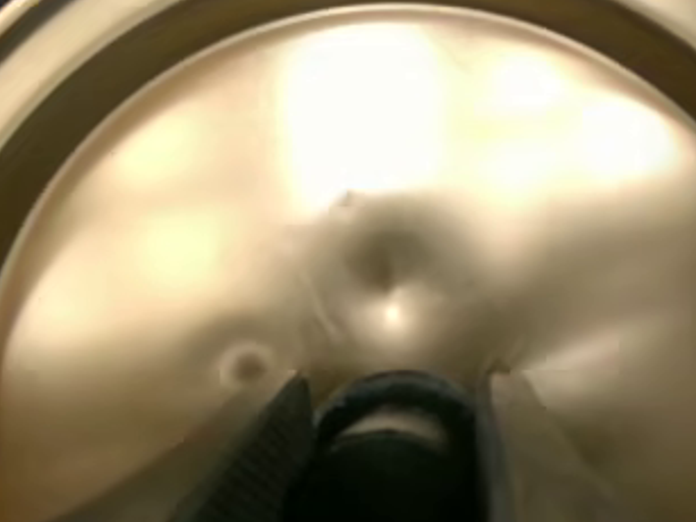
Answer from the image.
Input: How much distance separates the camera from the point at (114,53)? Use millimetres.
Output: 150
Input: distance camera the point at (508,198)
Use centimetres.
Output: 14.4
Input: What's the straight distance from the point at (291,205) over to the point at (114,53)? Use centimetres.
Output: 3.8
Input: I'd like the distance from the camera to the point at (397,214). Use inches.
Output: 5.8
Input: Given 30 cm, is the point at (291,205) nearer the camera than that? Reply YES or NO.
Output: YES
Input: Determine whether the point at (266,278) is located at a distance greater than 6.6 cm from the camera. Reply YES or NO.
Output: YES
